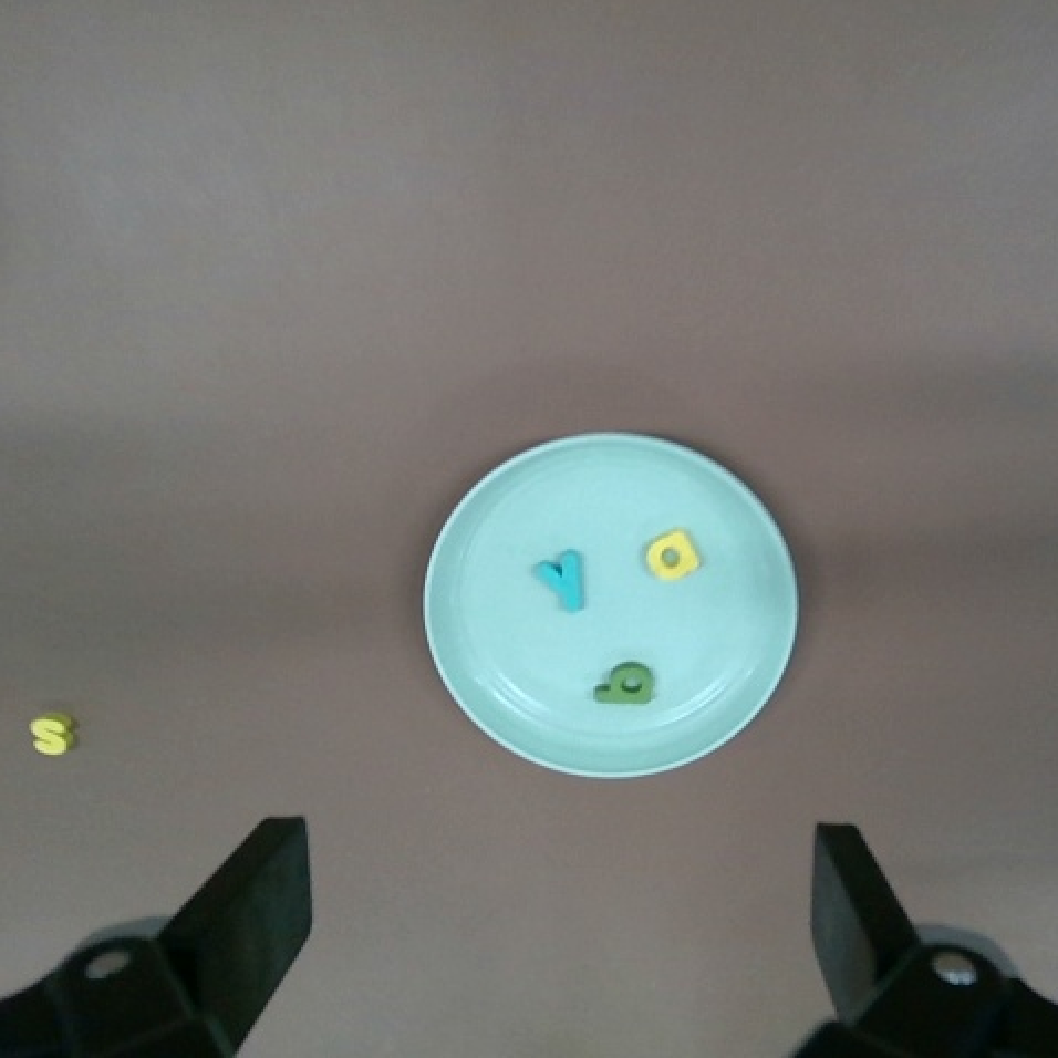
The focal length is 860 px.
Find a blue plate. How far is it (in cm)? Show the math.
Position in the image: (612, 587)
Endpoints: (426, 605), (797, 605)
Size in the image = 797 - 426 = 371 px
Physical size ~ 20.0 cm
Depth = focal length * physical size / size in the image = 860 * 20.0 / 371 = 46.4 cm
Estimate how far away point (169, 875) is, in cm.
55.2
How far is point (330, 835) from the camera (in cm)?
53.9
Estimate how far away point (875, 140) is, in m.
0.405
